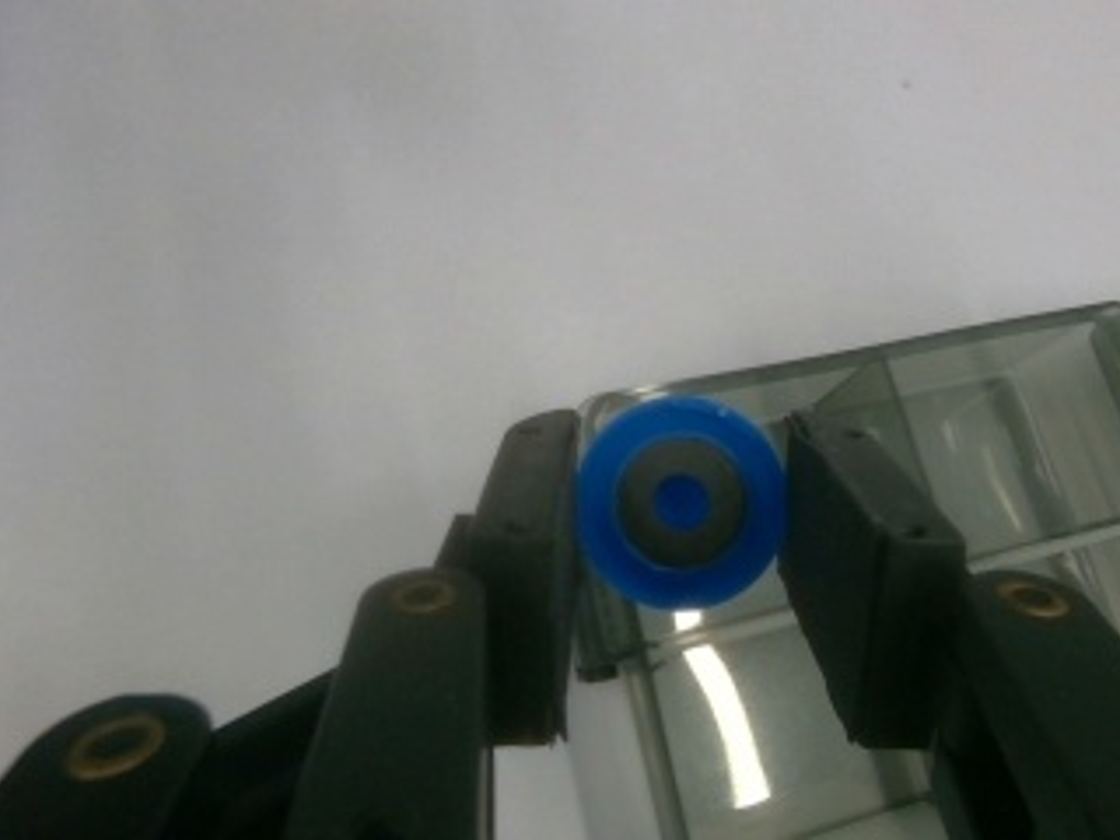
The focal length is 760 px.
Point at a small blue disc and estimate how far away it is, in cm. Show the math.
Position in the image: (677, 418)
Edge pixels: (680, 397), (680, 607)
Span in the image = 607 - 397 = 210 px
Real span: about 2.4 cm
Distance from the camera = focal length * real span / span in the image = 760 * 2.4 / 210 = 8.7 cm
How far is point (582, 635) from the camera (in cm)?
14.1
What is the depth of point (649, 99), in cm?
22.1
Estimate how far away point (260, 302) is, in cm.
18.4
